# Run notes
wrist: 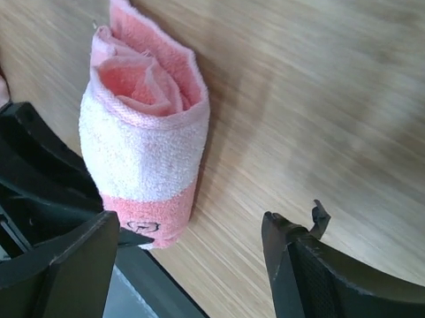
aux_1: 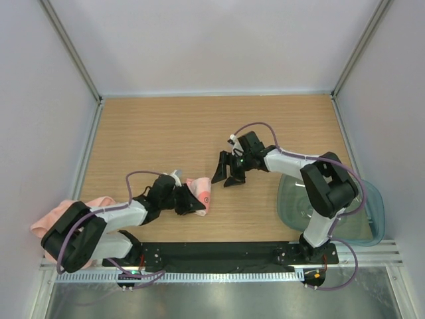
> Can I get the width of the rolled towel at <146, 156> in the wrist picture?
6.5 cm
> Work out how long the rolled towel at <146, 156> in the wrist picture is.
11.6 cm
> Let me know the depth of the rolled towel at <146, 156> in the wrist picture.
16.9 cm
